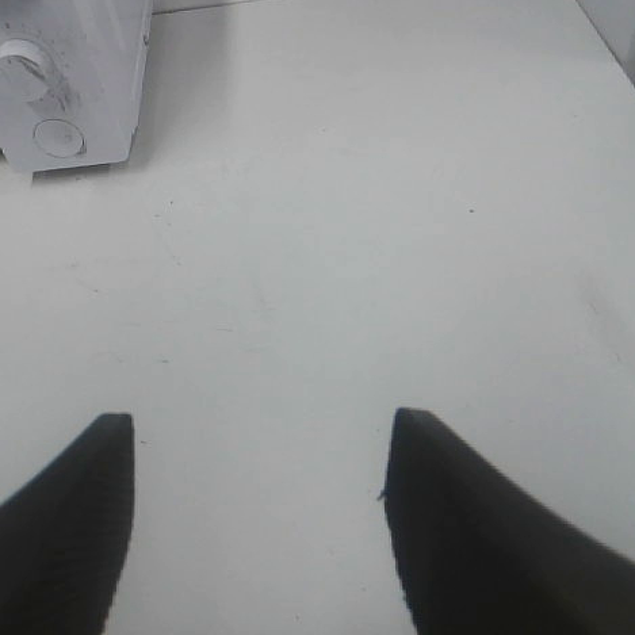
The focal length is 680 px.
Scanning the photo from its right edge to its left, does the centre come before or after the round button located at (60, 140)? Before
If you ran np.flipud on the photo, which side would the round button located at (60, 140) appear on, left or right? Left
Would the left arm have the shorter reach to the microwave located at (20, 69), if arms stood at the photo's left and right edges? Yes
